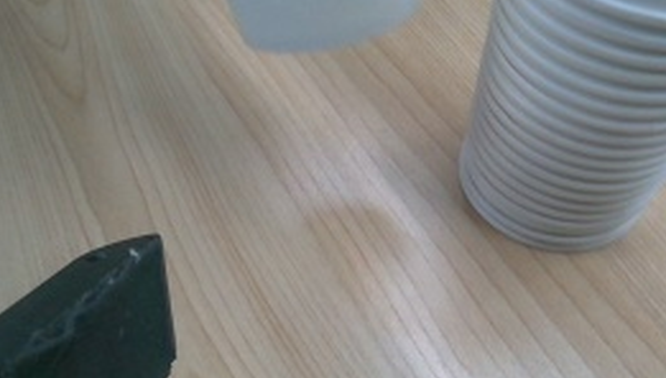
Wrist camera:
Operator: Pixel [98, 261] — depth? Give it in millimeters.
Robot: Depth: 80 mm.
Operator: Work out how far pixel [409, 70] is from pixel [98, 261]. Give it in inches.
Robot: Estimated: 7.8 in.
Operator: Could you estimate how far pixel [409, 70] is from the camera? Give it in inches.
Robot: Roughly 10.1 in from the viewpoint.
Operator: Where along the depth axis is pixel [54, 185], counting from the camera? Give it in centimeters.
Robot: I'd say 22.6 cm.
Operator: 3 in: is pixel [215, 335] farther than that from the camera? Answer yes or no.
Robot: Yes.
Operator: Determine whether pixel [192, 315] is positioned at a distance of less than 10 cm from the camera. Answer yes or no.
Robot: No.
